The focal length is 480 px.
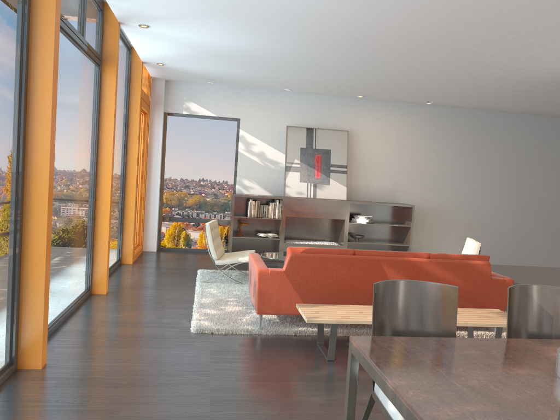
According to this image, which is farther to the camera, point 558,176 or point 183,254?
point 558,176

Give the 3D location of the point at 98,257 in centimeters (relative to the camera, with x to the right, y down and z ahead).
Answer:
(-211, 60, 565)

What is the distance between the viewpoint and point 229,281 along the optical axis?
6650 millimetres

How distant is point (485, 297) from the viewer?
487 centimetres

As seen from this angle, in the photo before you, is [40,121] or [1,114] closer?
[1,114]

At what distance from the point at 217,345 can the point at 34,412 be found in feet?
5.31

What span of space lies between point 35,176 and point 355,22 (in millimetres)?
3415

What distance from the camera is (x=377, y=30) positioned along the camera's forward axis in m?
5.23

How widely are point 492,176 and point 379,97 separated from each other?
9.74 feet

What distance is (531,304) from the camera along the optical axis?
2.79 metres

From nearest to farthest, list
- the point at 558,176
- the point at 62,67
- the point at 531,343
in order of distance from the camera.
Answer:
the point at 531,343
the point at 62,67
the point at 558,176

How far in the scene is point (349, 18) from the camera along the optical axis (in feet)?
16.1

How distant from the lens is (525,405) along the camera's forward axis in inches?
69.9

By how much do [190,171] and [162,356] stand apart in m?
5.62

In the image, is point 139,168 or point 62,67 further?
point 139,168

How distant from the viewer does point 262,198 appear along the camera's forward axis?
9.15 metres

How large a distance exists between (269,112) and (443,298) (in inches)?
277

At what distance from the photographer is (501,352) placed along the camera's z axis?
2.35 meters

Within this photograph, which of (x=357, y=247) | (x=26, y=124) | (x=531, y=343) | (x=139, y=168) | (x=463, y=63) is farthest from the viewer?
(x=357, y=247)

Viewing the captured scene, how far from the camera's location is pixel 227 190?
9.27m

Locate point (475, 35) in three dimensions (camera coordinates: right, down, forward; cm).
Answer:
(209, -182, 518)

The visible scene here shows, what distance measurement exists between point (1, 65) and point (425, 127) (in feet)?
26.7

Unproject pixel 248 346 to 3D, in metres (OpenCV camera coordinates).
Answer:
(-0.28, 1.23, 4.25)
